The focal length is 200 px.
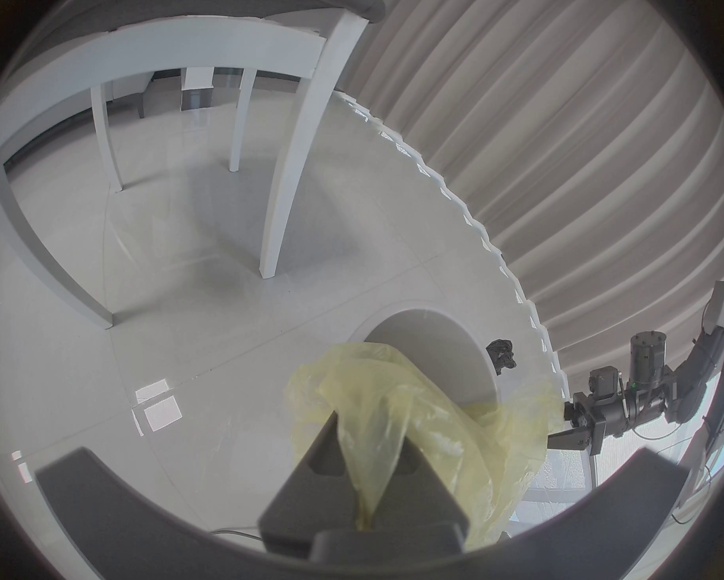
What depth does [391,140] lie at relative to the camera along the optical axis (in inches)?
48.87

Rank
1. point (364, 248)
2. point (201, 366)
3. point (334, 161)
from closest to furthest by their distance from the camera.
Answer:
point (201, 366) → point (364, 248) → point (334, 161)

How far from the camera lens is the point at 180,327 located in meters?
0.28

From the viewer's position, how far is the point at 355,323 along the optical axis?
0.46 m

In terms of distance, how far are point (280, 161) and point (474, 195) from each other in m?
1.27

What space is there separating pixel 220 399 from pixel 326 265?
35.9 centimetres

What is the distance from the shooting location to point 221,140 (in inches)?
20.37

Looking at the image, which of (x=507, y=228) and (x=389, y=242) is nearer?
(x=389, y=242)

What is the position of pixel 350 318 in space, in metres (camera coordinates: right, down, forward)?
(-0.026, 0.064, 0.459)

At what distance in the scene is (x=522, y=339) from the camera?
0.84m

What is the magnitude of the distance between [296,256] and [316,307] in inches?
5.28

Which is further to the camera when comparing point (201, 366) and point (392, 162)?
point (392, 162)

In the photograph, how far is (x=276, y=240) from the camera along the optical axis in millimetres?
322

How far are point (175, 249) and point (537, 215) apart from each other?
4.795 ft

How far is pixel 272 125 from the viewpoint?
690 millimetres

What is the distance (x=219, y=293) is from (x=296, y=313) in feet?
0.52

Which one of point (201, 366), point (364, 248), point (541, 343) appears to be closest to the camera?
point (201, 366)

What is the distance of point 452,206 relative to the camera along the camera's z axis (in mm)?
1113

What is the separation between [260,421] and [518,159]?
1501 mm

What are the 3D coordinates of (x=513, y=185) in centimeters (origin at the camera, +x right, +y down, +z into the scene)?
(83.5, -56.9, 88.7)

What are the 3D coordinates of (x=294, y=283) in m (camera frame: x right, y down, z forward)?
(-0.148, -0.015, 0.433)

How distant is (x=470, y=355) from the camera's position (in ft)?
0.73
